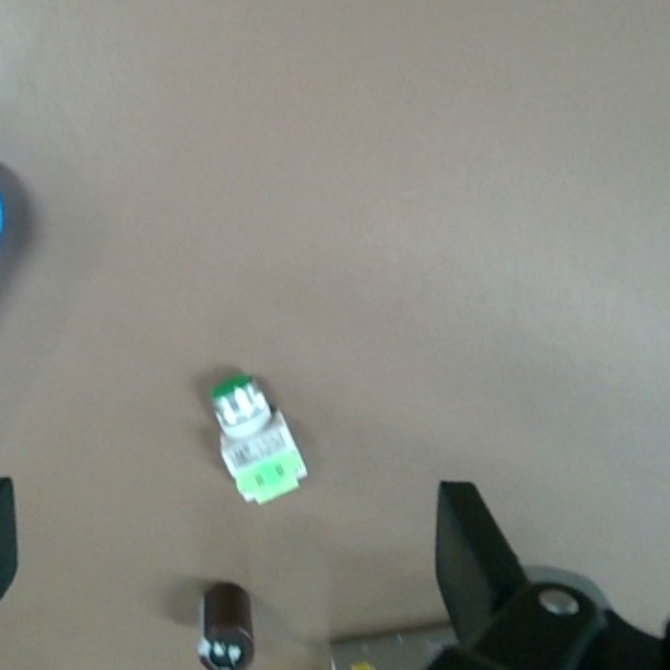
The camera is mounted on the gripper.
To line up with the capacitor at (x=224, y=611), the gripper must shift left.
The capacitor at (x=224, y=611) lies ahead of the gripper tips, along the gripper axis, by 21.3cm.
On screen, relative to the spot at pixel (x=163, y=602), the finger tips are higher.
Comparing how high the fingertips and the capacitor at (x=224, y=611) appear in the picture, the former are higher.
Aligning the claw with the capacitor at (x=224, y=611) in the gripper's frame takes 1.5cm left and 15.5cm down.
